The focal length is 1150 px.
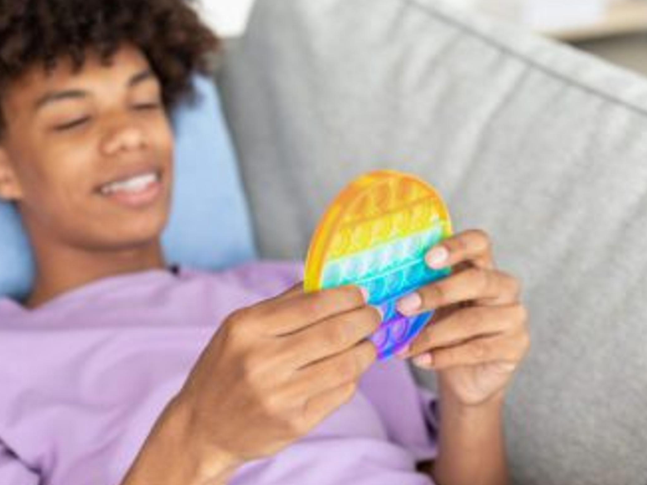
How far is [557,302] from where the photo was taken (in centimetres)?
131

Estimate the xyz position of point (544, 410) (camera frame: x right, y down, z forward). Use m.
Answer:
(0.25, 0.19, 1.31)

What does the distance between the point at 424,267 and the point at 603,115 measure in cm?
47

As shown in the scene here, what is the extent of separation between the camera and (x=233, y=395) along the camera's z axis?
843 millimetres

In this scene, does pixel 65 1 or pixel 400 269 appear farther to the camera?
pixel 65 1

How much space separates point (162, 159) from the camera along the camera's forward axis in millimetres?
1406

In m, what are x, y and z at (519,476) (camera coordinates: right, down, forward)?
(0.23, 0.28, 1.34)

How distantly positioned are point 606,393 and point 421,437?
9.1 inches

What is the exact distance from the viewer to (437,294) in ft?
3.21

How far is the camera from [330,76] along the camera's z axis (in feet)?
5.37

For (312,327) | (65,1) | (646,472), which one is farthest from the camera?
(65,1)

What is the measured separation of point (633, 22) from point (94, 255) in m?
3.30

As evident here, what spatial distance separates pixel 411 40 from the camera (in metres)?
1.59

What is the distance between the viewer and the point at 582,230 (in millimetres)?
1308

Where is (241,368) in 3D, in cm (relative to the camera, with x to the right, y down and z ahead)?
(-6, 9, 83)

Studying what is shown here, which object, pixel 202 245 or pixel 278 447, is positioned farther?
pixel 202 245

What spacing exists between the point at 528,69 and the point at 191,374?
76 centimetres

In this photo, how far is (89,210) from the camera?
136 centimetres

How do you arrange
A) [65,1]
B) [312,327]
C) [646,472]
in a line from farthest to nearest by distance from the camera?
1. [65,1]
2. [646,472]
3. [312,327]

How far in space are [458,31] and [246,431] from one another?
2.88 feet

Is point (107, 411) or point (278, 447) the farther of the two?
point (107, 411)

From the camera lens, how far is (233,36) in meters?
1.91

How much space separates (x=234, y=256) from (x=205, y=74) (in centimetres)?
27
